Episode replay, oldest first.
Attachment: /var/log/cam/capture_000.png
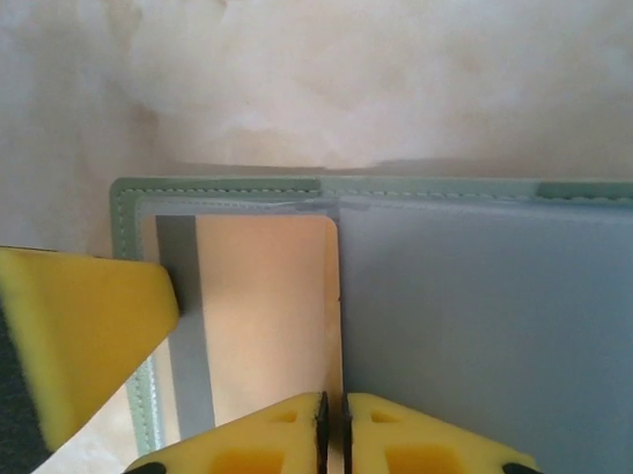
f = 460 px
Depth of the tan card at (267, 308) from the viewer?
102 mm
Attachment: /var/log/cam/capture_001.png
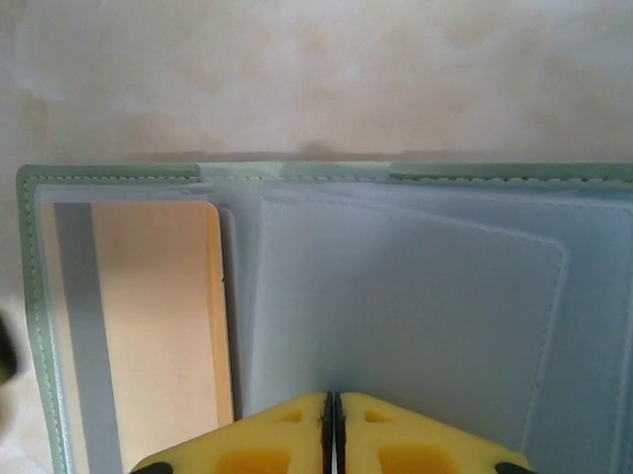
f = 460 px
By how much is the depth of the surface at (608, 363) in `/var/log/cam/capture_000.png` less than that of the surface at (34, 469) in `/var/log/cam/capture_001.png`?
79 mm
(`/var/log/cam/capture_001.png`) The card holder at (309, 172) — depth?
95 mm
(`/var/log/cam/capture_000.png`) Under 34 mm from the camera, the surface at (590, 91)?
no
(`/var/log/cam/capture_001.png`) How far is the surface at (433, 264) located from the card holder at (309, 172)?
32 mm
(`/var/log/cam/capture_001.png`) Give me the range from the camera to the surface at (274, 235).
97 mm
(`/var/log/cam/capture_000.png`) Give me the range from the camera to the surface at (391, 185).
93 mm
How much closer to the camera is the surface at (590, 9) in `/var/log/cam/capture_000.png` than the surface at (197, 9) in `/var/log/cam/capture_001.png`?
27 mm
